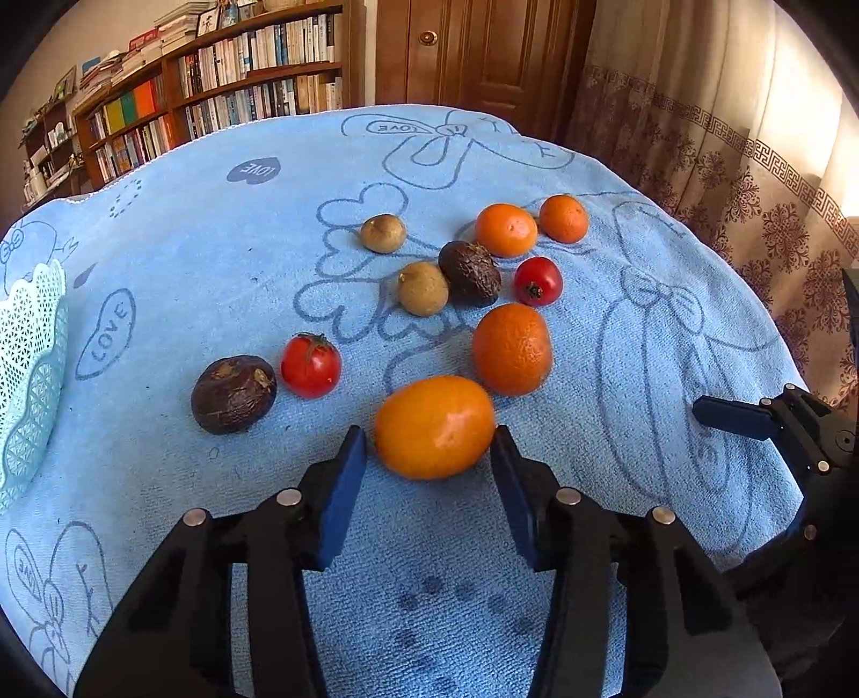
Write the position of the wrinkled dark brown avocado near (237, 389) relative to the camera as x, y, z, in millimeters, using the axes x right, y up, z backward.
-72, -14, -111
